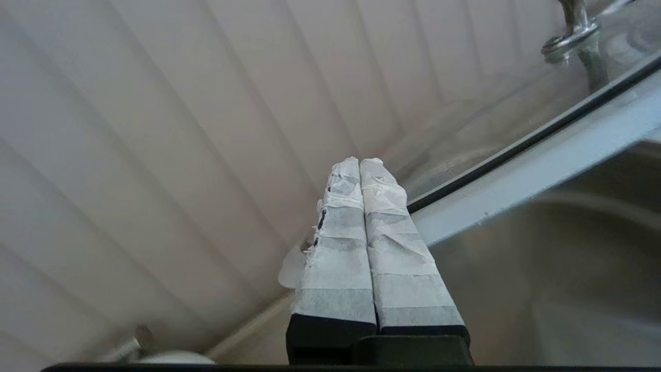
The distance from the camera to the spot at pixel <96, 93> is 28.7 centimetres.
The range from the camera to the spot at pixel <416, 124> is 45.7 centimetres.
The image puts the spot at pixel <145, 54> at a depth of 29.0 centimetres.
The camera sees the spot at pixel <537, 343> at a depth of 30.1 centimetres.
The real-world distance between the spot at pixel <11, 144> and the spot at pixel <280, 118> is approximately 23.4 centimetres.
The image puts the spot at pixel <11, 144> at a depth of 27.8 centimetres.
